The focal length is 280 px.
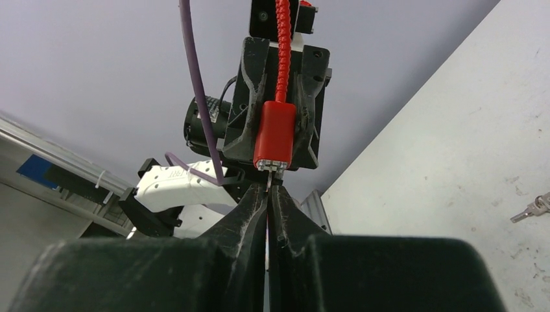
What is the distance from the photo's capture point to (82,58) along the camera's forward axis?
644 mm

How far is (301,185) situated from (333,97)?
274 mm

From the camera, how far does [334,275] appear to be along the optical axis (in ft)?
0.105

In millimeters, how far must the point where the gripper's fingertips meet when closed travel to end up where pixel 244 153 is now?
48

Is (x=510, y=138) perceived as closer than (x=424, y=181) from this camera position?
Yes

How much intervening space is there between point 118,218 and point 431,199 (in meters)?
3.283

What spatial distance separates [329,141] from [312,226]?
70.5 cm

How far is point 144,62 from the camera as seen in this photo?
65.5 cm

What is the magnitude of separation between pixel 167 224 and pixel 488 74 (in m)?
0.655

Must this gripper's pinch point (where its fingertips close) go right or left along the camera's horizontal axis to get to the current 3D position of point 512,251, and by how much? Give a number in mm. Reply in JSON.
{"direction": "right", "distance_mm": 303}

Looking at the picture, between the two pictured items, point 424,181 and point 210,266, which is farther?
point 424,181

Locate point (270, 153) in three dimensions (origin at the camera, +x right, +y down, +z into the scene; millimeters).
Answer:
(-1, -1, 139)

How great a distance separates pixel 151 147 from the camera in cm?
75.4

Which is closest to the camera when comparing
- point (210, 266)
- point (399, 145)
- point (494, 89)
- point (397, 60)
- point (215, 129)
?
point (210, 266)

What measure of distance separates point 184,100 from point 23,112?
0.407 metres

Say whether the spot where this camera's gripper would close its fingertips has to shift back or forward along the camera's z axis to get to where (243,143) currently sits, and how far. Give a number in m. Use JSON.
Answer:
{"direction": "forward", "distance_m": 0.025}

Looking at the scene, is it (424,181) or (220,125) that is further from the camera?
(424,181)

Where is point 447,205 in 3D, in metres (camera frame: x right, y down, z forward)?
(0.286, 0.082, 0.456)

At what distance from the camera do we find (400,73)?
0.699m

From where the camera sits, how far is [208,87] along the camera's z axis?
0.694 meters

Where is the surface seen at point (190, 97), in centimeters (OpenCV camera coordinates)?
(-20.4, -14.2, 69.5)

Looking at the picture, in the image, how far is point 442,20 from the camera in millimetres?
647

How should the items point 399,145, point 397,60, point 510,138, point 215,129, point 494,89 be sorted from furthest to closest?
1. point 397,60
2. point 399,145
3. point 494,89
4. point 510,138
5. point 215,129

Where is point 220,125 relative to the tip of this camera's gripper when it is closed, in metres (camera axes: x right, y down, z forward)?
(-0.052, -0.050, 0.147)

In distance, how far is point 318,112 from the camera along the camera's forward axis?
0.752 ft

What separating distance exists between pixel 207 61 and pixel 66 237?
10.060 feet

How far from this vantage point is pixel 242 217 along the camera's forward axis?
9.6 centimetres
